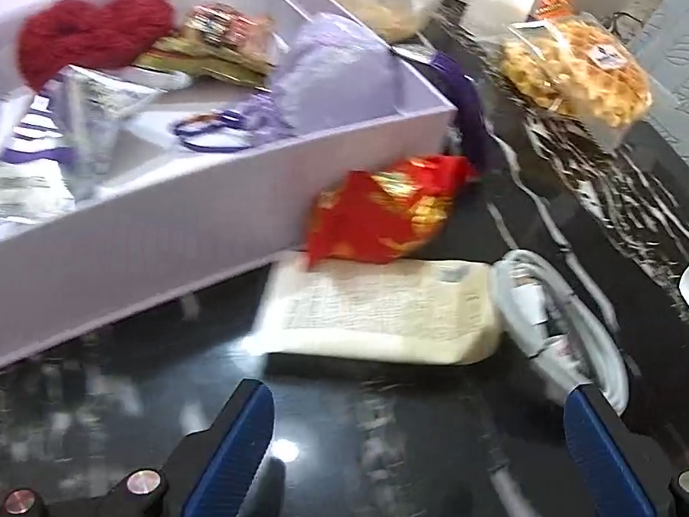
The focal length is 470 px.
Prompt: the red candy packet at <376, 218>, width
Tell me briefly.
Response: roughly 33 mm

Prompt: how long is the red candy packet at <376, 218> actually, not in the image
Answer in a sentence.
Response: I'd say 57 mm.

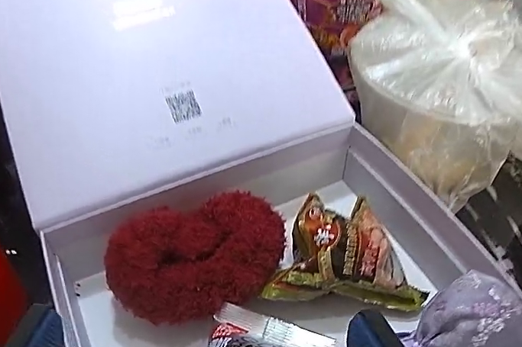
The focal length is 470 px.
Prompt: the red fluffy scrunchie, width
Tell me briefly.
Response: roughly 59 mm

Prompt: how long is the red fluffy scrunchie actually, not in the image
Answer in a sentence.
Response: I'd say 101 mm.

